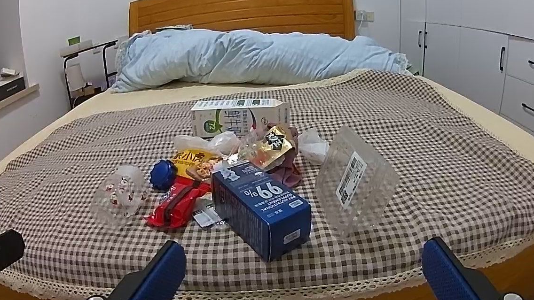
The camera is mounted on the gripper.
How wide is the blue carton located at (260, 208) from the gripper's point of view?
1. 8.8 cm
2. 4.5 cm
1.
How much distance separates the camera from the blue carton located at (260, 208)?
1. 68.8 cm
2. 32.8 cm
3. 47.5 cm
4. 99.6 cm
2.
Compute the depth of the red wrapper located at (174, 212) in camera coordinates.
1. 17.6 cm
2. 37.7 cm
2.
